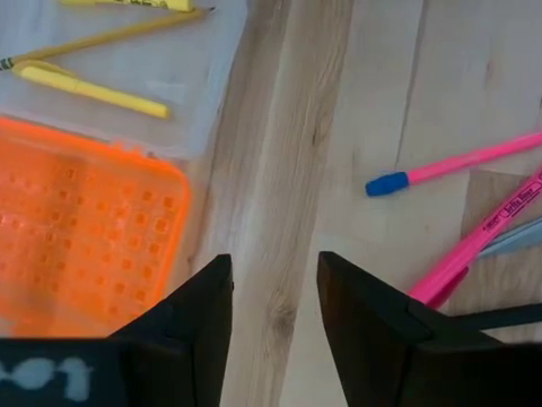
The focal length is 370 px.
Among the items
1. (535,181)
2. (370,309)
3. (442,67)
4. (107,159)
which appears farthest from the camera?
(107,159)

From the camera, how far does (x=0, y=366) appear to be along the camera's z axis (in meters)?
0.033

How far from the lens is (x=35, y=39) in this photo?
0.946ft

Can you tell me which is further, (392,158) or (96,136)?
(96,136)

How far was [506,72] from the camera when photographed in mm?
236

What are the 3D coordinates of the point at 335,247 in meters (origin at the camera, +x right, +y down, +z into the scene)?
(0.041, 0.028, 0.238)

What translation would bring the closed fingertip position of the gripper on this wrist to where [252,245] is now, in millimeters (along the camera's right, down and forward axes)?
(-15, 8, 136)

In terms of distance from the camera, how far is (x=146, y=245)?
25.3 cm

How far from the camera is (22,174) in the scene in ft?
0.900

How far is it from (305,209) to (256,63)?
0.110 metres

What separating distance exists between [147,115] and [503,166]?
0.238m

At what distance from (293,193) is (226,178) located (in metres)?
0.048

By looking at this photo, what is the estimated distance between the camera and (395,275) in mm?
231

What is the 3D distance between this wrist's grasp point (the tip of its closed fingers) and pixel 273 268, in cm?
13.5

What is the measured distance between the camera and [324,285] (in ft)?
0.324

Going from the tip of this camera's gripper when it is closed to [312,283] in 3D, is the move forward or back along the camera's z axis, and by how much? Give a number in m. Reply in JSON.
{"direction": "forward", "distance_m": 0.128}

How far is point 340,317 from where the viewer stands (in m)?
0.088

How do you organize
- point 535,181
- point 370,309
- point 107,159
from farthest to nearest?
point 107,159
point 535,181
point 370,309

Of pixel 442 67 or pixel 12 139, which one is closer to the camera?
pixel 442 67

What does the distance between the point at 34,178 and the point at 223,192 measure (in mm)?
153

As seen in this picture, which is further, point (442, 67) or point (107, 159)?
point (107, 159)

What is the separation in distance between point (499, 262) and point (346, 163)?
10.7 cm

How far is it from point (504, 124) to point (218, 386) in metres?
0.233

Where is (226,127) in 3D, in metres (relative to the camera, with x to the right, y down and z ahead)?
(-0.032, -0.054, 0.259)

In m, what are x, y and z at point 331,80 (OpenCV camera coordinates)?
(0.040, -0.083, 0.252)

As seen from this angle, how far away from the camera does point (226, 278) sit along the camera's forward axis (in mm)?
88

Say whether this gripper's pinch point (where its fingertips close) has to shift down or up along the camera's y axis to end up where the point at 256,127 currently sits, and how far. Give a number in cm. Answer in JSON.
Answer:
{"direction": "up", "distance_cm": 7.3}
